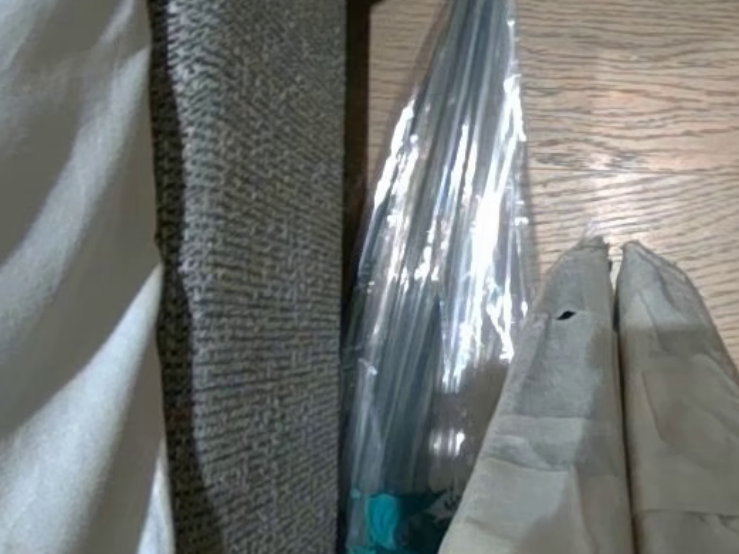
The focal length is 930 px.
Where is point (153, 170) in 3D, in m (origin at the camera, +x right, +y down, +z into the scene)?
(-0.061, -0.031, 0.284)

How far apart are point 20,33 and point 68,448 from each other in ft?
0.301

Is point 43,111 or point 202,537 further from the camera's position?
point 202,537

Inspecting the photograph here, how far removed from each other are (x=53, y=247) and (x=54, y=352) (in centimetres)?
2.4

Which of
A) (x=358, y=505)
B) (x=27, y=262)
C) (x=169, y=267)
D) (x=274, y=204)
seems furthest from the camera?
(x=358, y=505)

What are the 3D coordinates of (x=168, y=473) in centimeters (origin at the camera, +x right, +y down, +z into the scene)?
(-5.7, 5.8, 27.8)

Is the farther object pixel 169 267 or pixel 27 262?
pixel 169 267

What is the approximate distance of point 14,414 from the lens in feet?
0.680

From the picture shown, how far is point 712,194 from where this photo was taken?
22.12 inches

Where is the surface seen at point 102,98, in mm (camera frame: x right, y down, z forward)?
(-65, -44, 243)

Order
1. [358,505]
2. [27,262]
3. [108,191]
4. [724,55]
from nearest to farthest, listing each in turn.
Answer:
[27,262], [108,191], [358,505], [724,55]

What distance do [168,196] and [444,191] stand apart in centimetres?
29.2

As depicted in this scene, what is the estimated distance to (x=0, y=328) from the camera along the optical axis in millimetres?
201

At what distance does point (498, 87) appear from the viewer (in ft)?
1.880

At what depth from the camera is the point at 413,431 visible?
516 mm

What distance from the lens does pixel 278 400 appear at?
37.2cm

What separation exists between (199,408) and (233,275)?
4.8 centimetres

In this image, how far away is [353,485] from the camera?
1.706 ft

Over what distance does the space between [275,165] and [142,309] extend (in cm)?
11.7

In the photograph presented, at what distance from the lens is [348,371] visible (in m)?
0.546

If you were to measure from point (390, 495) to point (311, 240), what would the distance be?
0.168m

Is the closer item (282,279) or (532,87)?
(282,279)

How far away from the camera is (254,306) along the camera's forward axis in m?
0.341
